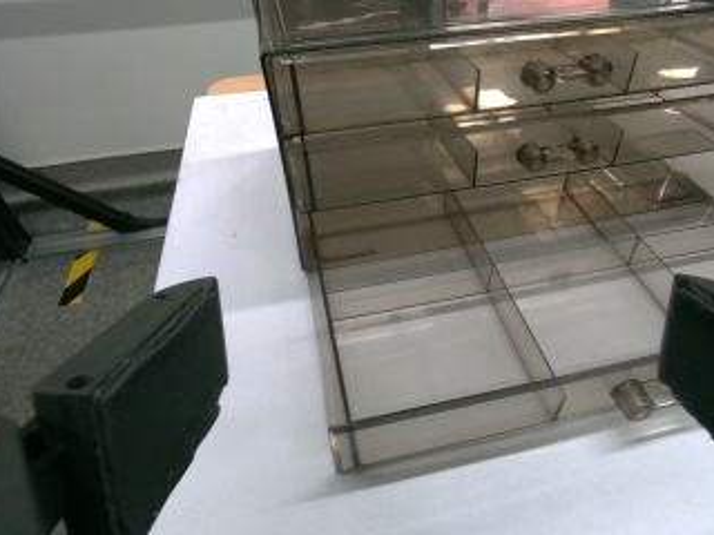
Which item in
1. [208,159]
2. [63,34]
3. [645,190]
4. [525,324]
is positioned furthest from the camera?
[63,34]

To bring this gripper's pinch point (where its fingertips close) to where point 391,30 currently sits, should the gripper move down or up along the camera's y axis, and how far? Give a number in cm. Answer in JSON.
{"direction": "up", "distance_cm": 9.7}

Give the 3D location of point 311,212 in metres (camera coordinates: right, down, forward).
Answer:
(-0.020, -0.024, 0.213)

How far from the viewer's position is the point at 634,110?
0.686 ft

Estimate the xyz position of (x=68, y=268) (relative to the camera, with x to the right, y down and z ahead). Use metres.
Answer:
(-0.670, 0.003, 1.166)

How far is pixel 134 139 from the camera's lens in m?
1.339

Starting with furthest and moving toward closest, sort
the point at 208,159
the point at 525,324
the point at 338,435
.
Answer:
the point at 208,159
the point at 525,324
the point at 338,435

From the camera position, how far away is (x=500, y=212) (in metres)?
0.242

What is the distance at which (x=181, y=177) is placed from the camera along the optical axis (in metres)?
0.313

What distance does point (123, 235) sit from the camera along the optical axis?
1.243 metres

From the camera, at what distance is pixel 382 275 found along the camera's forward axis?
0.235 m

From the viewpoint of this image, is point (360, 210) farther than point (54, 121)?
No

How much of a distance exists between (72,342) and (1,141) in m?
0.645

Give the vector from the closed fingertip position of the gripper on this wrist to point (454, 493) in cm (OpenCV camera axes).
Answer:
(1.5, 6.7, 4.5)

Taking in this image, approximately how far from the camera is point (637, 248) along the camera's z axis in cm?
23.6

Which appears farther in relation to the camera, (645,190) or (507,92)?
(645,190)

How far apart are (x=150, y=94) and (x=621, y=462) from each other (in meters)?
1.371

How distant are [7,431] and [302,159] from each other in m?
0.151

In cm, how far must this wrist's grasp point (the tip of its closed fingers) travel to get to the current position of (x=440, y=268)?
12.5

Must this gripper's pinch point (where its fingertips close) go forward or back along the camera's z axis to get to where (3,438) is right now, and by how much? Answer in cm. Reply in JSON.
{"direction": "back", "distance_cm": 5.5}

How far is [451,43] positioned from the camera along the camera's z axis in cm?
17.9

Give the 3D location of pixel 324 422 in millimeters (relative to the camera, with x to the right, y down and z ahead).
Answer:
(-12, 57, 180)

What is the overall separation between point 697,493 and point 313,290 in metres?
0.165

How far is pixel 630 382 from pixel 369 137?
133 millimetres

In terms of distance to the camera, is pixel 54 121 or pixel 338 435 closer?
pixel 338 435

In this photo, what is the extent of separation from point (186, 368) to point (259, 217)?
208 mm

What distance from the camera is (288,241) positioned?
0.850 ft
